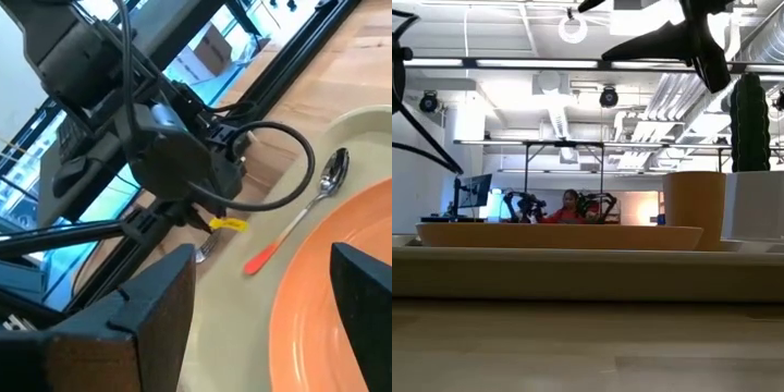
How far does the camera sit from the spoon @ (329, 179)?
38.8 centimetres
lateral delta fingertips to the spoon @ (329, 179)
9.3 centimetres to the right
